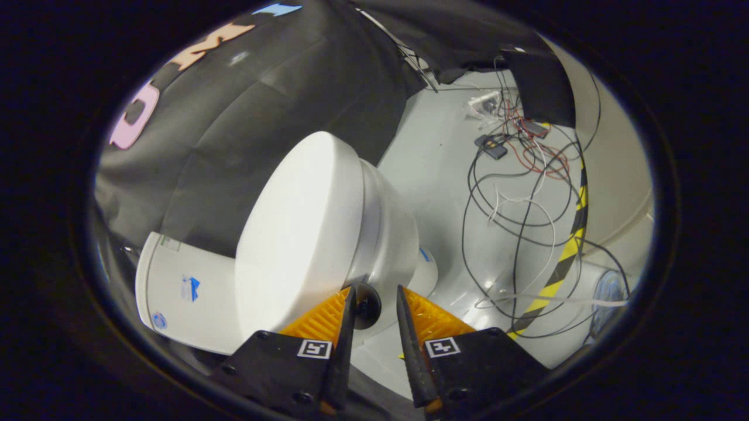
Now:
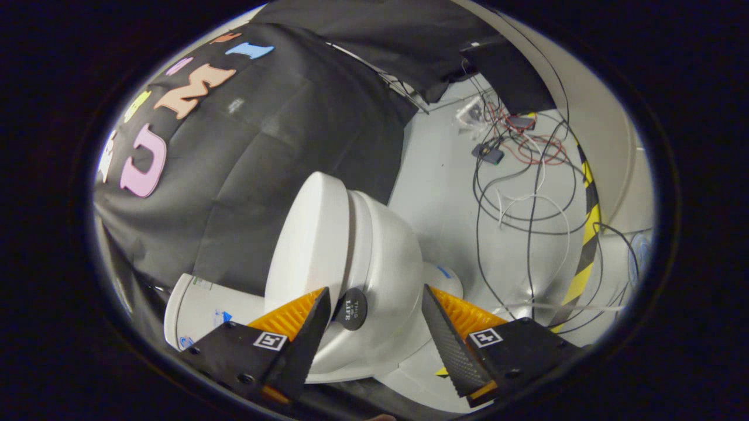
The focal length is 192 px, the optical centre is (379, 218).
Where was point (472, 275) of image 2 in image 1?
[450, 260]
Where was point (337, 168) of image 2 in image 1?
[331, 125]
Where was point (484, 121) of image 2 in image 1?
[495, 115]
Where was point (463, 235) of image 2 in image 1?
[449, 220]
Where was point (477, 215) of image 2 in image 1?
[466, 204]
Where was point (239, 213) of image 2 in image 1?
[217, 164]
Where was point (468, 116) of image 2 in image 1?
[481, 105]
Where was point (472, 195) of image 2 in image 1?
[465, 183]
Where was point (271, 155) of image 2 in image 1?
[264, 104]
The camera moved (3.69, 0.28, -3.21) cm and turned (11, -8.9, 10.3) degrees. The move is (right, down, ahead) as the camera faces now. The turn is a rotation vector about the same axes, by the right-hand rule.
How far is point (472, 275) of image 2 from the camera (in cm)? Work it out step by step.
Same point in image 1: (450, 260)
Lens distortion: too large to triangulate
Depth by eye ≈ 41.8 cm
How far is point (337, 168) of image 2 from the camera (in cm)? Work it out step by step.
Same point in image 1: (331, 125)
Lens distortion: too large to triangulate
Depth by eye ≈ 73.1 cm
